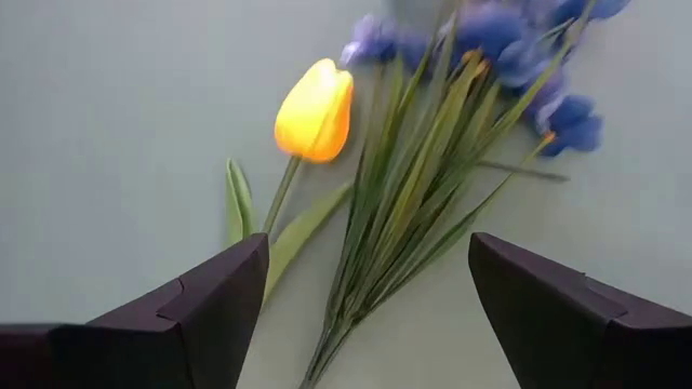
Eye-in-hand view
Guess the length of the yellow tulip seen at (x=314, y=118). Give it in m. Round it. I'd guess 0.05 m.
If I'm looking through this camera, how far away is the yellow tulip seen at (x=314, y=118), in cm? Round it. Depth: 15 cm.
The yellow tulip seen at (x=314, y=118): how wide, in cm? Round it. 3 cm wide.
